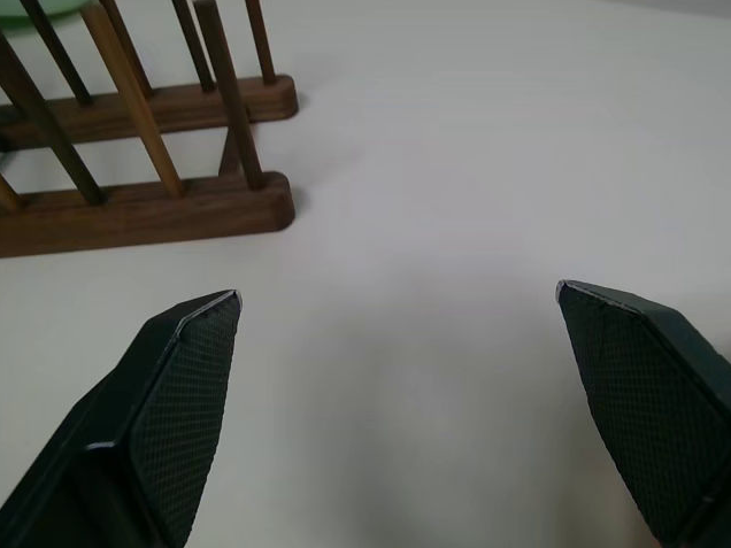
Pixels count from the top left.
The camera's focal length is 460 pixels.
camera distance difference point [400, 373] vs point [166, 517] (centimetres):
10.1
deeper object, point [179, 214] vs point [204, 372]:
point [179, 214]
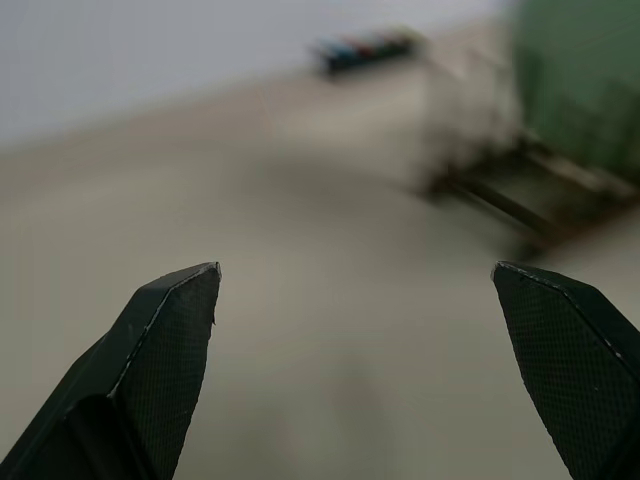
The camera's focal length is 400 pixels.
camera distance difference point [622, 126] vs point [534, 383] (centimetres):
17.1
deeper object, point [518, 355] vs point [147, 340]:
point [518, 355]
